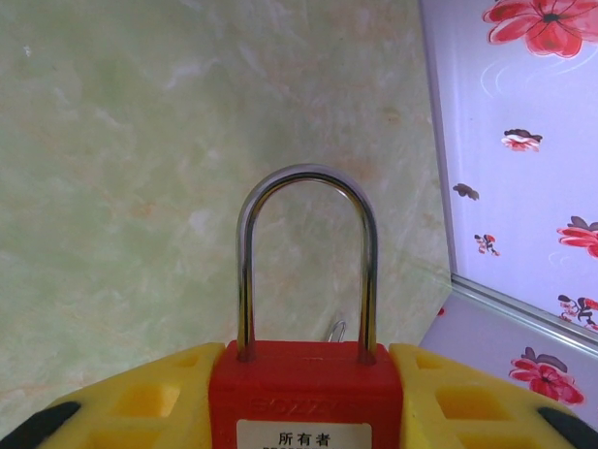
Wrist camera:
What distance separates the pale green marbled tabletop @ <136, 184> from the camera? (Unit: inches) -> 8.9 inches
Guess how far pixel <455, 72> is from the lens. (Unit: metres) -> 0.449 metres
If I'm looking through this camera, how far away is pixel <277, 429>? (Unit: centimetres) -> 7.4 centimetres
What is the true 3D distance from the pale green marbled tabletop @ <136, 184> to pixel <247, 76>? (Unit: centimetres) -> 10.4 centimetres
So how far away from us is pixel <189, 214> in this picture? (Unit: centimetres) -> 26.2 centimetres
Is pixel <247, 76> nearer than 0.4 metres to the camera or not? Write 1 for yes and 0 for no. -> 1
